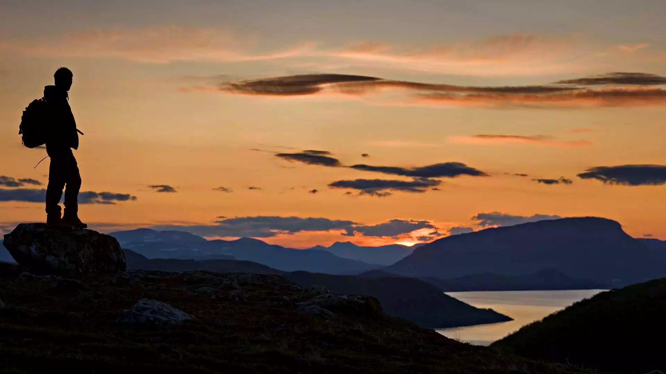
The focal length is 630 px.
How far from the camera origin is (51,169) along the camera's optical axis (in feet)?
97.1

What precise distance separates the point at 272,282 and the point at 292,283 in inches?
76.8

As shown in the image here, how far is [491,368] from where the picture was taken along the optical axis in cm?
1959

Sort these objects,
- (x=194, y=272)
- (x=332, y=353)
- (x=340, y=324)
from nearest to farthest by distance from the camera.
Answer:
(x=332, y=353) → (x=340, y=324) → (x=194, y=272)

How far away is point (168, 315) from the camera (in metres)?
19.8

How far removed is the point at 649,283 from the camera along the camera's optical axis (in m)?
67.1

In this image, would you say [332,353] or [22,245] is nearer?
[332,353]

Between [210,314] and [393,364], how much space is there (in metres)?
7.38

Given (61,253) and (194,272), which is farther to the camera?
(194,272)

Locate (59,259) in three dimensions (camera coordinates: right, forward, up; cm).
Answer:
(-1224, 2811, -326)

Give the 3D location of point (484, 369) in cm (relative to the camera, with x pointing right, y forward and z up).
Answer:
(464, 1931, -562)

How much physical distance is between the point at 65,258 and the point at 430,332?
1645cm

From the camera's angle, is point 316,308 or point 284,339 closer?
point 284,339

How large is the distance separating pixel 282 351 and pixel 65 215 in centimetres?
1760

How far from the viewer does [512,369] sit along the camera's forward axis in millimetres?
19844

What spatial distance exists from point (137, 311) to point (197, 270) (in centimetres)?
1500

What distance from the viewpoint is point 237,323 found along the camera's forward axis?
21.4m

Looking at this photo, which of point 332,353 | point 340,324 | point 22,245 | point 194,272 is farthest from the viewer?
point 194,272

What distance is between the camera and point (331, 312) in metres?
24.6

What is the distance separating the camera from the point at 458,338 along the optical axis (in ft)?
88.2

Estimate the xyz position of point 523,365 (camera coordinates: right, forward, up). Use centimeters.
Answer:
(648, 2142, -608)

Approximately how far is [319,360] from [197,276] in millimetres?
15590

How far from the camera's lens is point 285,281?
34.9 meters
